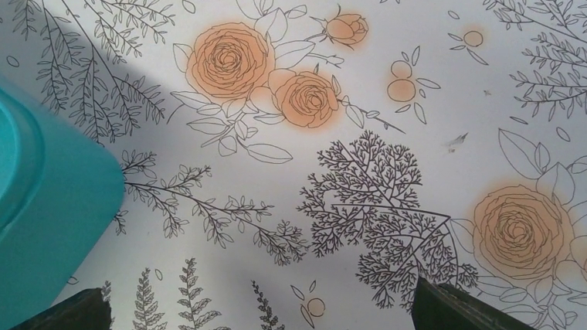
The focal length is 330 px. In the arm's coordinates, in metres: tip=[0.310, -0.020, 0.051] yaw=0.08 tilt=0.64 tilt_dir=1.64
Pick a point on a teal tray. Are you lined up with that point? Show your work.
Teal tray: at (28, 181)
Where the gripper would land if lowered vertically: (268, 290)
Offset right in the picture ≈ -0.067 m
Offset up in the picture ≈ 0.035 m
Picture right, in the arm's axes = (cos(yaw), sin(yaw)) = (cos(0.08), sin(0.08)) = (0.997, 0.080)
Picture up, in the arm's axes = (-sin(yaw), cos(yaw)) = (-0.080, 0.997)
Move = offset right × picture right + offset up × picture up = -0.067 × (0.997, 0.080) + 0.035 × (-0.080, 0.997) = (-0.070, 0.030) m
Target = tip + move = (0.310, -0.020) + (-0.070, 0.030) = (0.240, 0.010) m
Length of the move = √((-0.070)² + 0.030²) = 0.076 m
Lined up (within 0.02 m)? 0.076 ≥ 0.02, so no
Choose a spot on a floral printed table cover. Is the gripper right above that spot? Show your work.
Floral printed table cover: at (342, 138)
Where the gripper would land if lowered vertically: (268, 290)
Offset right in the picture ≈ 0.033 m
Offset up in the picture ≈ 0.065 m
Picture right, in the arm's axes = (cos(yaw), sin(yaw)) = (cos(0.08), sin(0.08)) = (0.997, 0.080)
Picture up, in the arm's axes = (-sin(yaw), cos(yaw)) = (-0.080, 0.997)
Move = offset right × picture right + offset up × picture up = 0.033 × (0.997, 0.080) + 0.065 × (-0.080, 0.997) = (0.028, 0.067) m
Target = tip + move = (0.310, -0.020) + (0.028, 0.067) = (0.338, 0.047) m
Length of the move = √(0.028² + 0.067²) = 0.073 m
Lined up (within 0.02 m)? 0.073 ≥ 0.02, so no
